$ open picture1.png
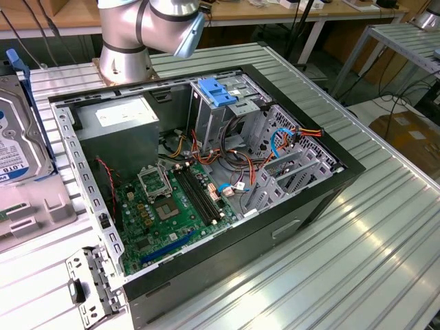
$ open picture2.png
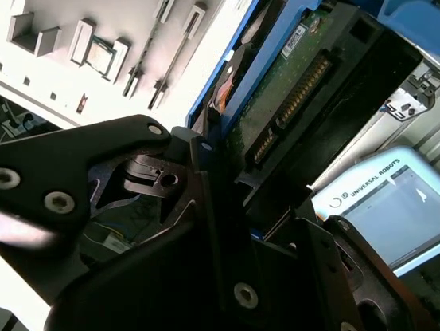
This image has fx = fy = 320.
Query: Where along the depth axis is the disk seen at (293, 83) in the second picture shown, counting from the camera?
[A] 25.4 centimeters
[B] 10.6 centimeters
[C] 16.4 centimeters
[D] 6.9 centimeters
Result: B
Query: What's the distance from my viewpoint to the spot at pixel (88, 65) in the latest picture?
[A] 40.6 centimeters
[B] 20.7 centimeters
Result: A
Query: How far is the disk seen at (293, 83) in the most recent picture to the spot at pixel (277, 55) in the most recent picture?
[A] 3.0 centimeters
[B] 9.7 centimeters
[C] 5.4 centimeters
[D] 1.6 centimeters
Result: A
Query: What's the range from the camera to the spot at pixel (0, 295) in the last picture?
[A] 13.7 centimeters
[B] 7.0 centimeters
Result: B
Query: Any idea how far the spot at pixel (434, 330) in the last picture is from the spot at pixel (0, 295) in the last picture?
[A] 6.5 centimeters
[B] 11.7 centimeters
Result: B
